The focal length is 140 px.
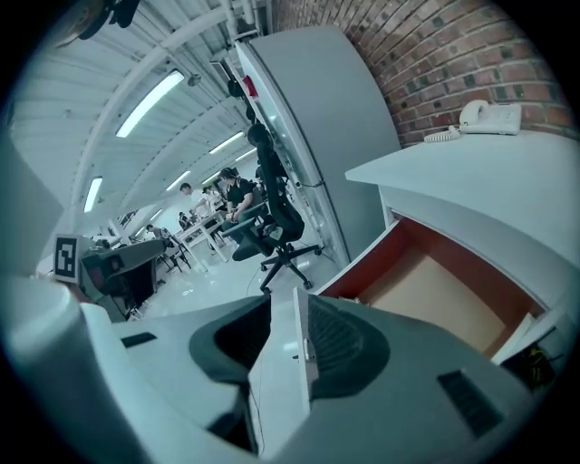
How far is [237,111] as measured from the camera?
2621 mm

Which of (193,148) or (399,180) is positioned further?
(193,148)

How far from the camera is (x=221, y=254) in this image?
2020 millimetres

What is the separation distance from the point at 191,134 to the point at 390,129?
139.13 inches

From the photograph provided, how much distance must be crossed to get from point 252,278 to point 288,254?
0.533m

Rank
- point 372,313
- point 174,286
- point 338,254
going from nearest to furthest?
point 372,313 → point 338,254 → point 174,286

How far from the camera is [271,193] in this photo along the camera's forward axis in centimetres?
80.3

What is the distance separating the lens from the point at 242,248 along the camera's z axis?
0.923 metres

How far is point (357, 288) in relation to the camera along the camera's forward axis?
30.9cm

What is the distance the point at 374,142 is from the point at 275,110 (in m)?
0.480

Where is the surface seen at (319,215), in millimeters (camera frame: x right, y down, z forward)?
(177, -90, 800)

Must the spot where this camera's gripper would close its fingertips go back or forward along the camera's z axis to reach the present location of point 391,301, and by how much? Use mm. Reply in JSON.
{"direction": "forward", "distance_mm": 135}

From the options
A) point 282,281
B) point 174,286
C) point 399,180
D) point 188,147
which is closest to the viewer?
point 399,180

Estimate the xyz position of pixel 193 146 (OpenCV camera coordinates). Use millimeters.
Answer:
(-2519, -2200, 2801)

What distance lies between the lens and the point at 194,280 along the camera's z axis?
206.5 centimetres

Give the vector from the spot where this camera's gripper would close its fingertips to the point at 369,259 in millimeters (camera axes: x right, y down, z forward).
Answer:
(184, 12, 169)

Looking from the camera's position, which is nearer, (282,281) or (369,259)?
(369,259)

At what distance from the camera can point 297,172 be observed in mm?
777

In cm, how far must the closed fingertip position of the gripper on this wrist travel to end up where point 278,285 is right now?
110.3

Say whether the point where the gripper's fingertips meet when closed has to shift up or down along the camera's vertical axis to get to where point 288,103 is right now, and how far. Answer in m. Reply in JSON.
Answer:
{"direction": "up", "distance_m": 0.576}

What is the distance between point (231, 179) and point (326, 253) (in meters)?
1.716

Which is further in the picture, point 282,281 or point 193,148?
point 193,148

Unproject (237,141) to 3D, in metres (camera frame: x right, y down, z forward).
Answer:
(-1.483, -2.532, 3.367)

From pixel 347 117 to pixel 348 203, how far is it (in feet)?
1.304

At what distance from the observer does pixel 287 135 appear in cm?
53.5

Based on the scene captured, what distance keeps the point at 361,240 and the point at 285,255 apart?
0.622m

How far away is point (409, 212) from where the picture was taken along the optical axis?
0.185 meters
